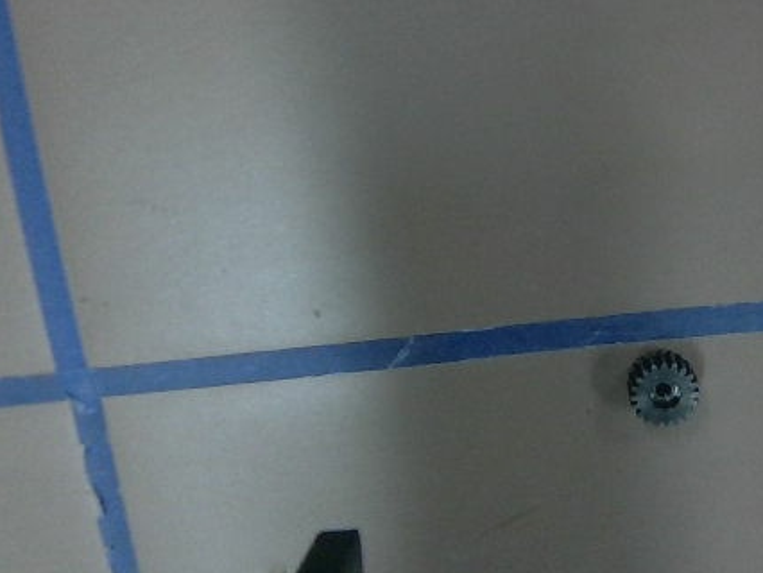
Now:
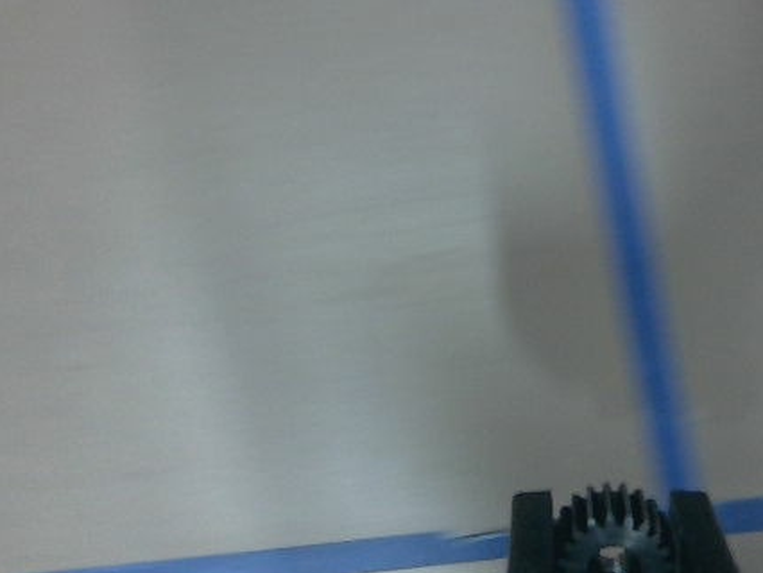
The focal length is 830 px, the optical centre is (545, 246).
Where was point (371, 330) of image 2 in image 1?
out of view
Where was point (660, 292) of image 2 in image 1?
[46, 190]
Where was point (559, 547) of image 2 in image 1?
on the gripper
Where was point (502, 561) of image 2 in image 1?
out of view
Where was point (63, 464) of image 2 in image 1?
out of view
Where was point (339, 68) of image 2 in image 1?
out of view
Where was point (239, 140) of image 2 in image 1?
out of view
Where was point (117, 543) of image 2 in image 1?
out of view
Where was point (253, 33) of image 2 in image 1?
out of view
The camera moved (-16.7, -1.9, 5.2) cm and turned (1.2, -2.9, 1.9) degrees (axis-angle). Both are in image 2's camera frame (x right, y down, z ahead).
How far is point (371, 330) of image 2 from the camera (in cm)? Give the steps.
In image 1: out of view, so can't triangulate
Depth by eye ≈ 21.1 cm
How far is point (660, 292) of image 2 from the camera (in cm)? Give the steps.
In image 1: (46, 190)
Lens distortion: small
With the camera's turn undone = (46, 190) rotated by (-1.2, 2.9, -1.9) degrees = (101, 224)
Parallax in x = 101 - 660 = -559 px
Pixels from centre = 101 - 545 = -444 px
Depth = (focal length * move right - pixels from centre * move ahead) / parallax = (830 * (-16.7) - (-444) * 5.2) / (-559) = (-13861 - (-2308.8)) / (-559) = -11552.2 / (-559) = 20.7 cm
